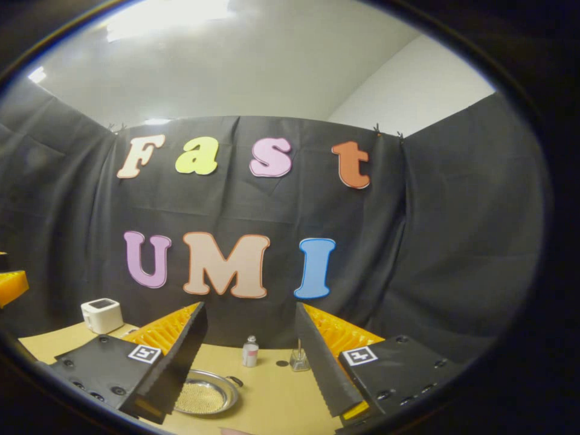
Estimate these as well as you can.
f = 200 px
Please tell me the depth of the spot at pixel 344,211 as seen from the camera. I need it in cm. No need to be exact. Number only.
89

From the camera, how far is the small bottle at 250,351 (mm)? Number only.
562

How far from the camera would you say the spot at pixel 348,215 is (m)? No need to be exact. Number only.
0.89

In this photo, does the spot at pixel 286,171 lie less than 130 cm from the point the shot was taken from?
Yes.

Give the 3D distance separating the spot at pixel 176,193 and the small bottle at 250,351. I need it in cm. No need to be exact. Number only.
83

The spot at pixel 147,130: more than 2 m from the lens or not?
No.

